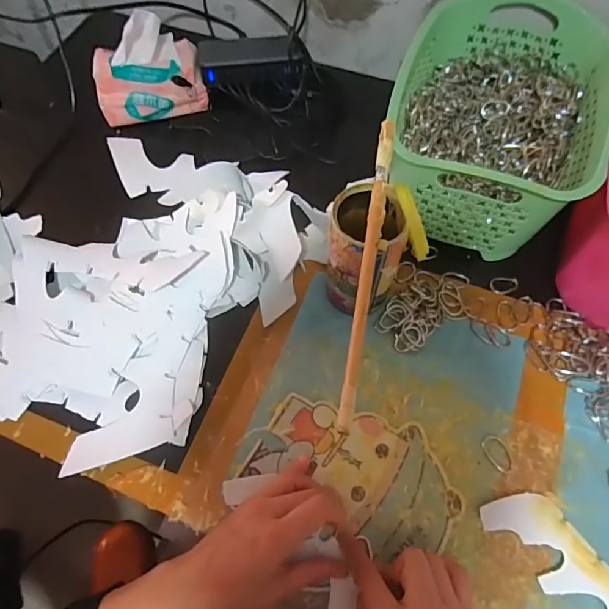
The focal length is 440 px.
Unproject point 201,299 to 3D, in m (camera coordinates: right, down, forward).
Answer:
(-0.102, -0.004, 0.424)

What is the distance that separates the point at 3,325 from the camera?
1.434 feet

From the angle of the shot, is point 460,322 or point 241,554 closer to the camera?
point 241,554

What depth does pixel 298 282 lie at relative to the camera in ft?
1.507

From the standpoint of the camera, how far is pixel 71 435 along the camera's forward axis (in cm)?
39.2

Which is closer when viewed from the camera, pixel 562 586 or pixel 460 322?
pixel 562 586

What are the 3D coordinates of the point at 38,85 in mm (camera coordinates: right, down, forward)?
(-386, -315, 641)

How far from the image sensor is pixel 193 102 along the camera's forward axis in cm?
57.3

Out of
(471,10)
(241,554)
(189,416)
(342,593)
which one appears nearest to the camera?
(241,554)

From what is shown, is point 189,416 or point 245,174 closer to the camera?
point 189,416

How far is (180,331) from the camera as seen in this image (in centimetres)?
41.6

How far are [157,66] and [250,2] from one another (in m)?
0.160

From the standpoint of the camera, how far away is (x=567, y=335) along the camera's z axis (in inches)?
17.04

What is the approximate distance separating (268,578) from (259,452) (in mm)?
108

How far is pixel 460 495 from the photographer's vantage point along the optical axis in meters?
0.365

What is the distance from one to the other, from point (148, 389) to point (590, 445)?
404 millimetres

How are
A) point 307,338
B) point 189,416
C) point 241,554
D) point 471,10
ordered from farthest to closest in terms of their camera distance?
point 471,10 → point 307,338 → point 189,416 → point 241,554

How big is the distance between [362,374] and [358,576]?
171 mm

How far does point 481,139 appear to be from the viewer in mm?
505

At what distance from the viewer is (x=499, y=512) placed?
0.352 metres

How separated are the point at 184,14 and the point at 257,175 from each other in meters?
0.305

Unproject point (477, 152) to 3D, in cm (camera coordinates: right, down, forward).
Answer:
(19.0, -16.6, 50.0)

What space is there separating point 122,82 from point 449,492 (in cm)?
59.0
